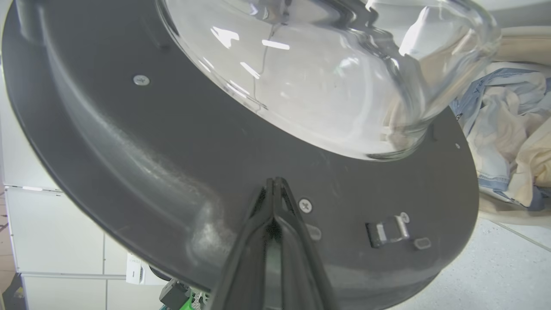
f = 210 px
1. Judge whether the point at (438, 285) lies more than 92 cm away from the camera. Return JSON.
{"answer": false}
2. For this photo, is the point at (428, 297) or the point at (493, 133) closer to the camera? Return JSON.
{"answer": "point at (493, 133)"}
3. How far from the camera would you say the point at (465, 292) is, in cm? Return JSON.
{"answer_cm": 40.7}
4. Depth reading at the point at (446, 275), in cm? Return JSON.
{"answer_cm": 44.6}
